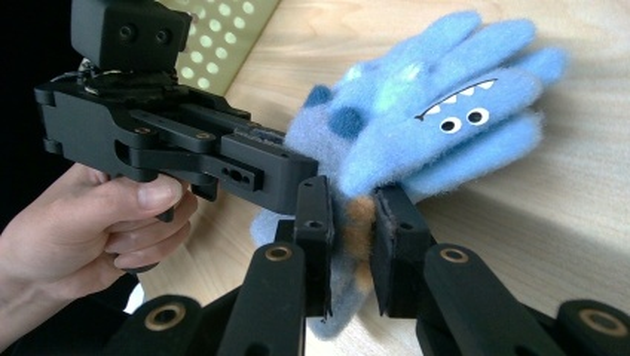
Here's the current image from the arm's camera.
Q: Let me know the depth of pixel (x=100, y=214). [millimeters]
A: Roughly 155 mm.
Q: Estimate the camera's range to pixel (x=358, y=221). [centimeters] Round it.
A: It's about 9 cm away.
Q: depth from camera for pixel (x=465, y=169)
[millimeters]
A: I'd say 84 mm.
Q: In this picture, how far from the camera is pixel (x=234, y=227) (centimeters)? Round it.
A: Its depth is about 21 cm.
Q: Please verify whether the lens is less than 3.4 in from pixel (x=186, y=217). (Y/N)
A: N
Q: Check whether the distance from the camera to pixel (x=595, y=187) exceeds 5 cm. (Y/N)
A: Y
